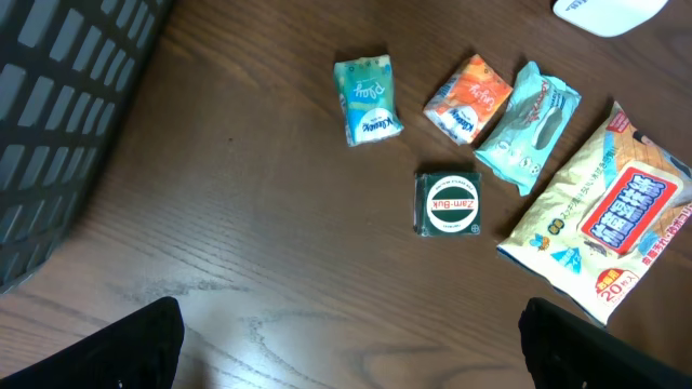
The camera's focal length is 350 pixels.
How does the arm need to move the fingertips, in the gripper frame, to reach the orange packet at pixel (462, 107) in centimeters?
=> 10.7cm to the right, 0.1cm up and 26.4cm forward.
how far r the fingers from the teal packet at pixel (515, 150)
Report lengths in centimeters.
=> 30.5cm.
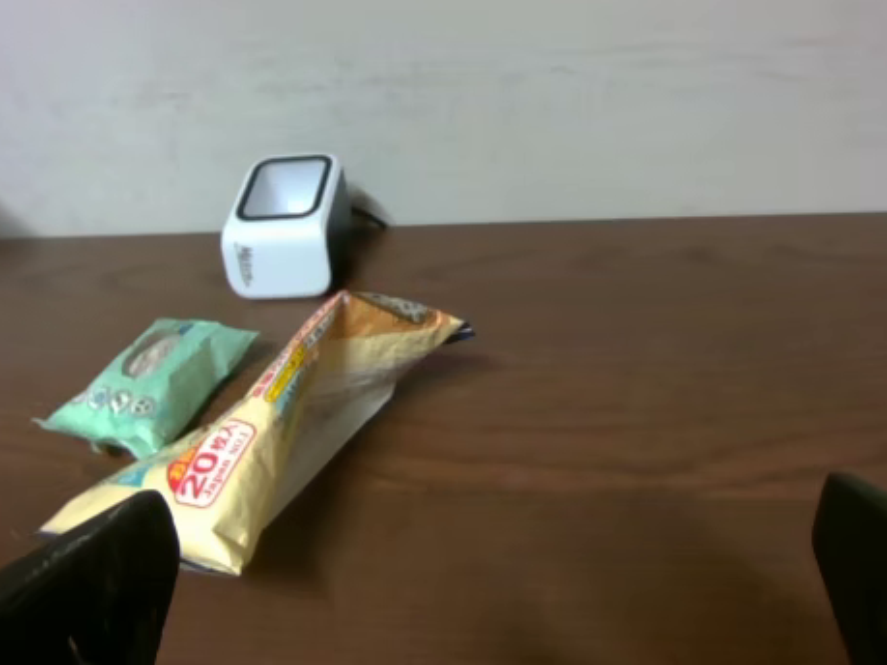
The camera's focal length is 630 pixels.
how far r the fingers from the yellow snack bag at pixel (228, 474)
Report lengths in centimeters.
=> 18.4cm.
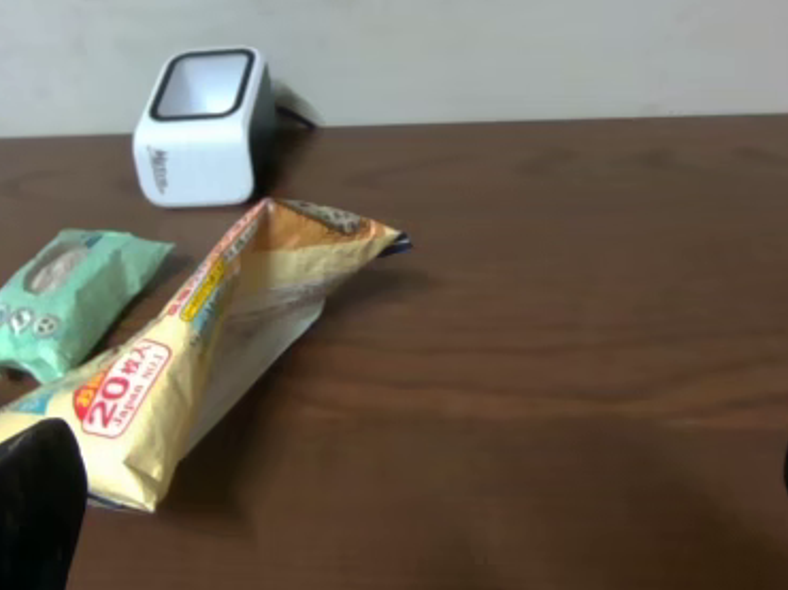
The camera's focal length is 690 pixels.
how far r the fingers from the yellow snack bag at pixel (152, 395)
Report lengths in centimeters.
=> 18.3cm.
